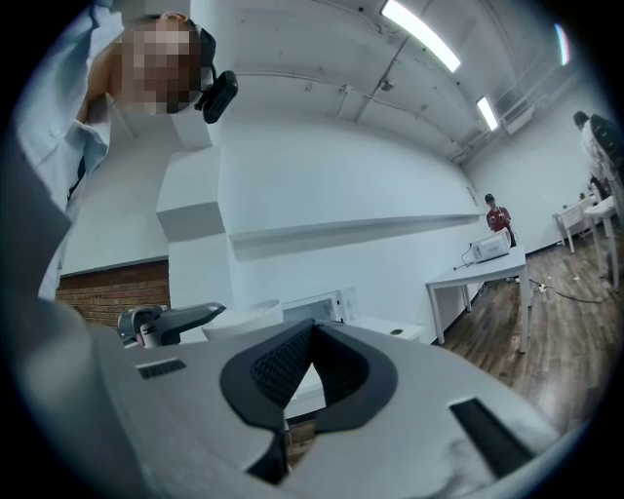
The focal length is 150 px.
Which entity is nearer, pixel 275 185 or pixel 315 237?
pixel 275 185

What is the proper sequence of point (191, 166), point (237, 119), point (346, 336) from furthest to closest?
point (237, 119)
point (191, 166)
point (346, 336)

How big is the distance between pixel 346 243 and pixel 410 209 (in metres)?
0.847

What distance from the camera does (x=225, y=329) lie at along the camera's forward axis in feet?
0.361

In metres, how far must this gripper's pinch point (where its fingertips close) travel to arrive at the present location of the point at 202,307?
0.116

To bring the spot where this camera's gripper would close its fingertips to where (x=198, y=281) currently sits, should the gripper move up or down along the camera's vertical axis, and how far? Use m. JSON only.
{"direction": "down", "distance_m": 0.141}

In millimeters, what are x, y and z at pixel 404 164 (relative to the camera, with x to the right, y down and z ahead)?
(1215, -1103, 1623)

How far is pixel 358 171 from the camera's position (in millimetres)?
1308

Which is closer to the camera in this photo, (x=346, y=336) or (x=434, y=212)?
(x=346, y=336)

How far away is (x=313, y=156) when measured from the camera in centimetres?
121.8

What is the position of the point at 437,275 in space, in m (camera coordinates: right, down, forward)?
(1.474, 0.337, 1.422)

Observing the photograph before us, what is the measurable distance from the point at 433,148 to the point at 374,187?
103.14 inches

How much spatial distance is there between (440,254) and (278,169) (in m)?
2.084

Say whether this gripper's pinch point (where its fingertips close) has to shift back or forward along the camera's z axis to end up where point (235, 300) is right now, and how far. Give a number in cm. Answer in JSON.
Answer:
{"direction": "forward", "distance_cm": 64.9}

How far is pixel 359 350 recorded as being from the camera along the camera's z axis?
6.4cm

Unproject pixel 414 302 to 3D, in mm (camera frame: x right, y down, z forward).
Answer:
(1011, 553, 1237)

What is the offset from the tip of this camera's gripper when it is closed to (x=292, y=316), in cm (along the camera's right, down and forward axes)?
(-12.4, 40.8, 81.3)

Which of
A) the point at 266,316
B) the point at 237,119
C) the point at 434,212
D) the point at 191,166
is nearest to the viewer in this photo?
the point at 266,316

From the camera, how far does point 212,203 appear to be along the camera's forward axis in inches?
27.52

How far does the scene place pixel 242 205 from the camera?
3.018 feet

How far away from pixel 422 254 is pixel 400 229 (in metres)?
0.408

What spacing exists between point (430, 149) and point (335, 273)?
334.9cm

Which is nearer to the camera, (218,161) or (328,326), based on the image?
(328,326)

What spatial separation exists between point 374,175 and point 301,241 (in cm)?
102.0

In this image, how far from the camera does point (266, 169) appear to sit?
41.40 inches

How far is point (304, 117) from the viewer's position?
140.3 centimetres

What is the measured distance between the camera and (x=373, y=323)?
75.7 cm
